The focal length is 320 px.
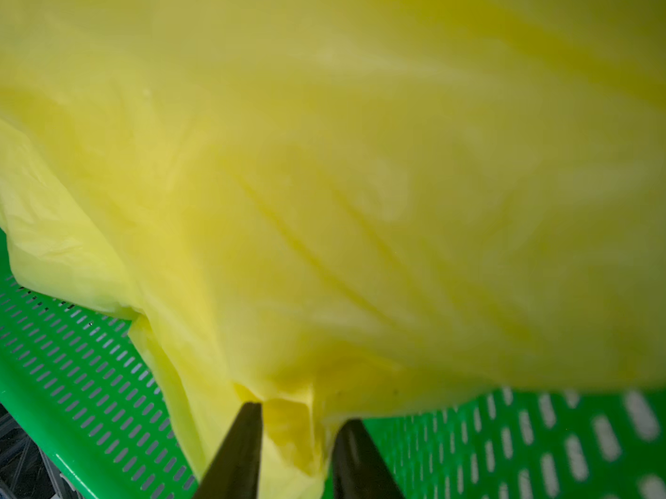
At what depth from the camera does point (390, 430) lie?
185mm

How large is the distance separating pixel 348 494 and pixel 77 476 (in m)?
0.184

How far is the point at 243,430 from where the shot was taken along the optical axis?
3.16 inches

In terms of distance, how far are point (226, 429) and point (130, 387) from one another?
0.165 metres

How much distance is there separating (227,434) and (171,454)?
0.475 ft

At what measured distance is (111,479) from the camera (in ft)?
0.540

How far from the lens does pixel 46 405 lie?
17.5 cm

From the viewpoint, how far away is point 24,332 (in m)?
0.195

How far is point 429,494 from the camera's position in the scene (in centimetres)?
14.0

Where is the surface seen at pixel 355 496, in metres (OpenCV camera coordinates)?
(0.004, 0.049, 0.069)

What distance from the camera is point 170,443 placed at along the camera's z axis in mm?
186

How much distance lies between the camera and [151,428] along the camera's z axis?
0.187 m

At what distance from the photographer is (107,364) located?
0.201 meters

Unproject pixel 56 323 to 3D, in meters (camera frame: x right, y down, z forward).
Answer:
(-0.199, 0.050, 0.206)

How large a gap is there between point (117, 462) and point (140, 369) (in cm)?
5.1

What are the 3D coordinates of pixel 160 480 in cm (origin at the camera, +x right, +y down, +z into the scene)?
(-10.0, 12.4, 17.3)
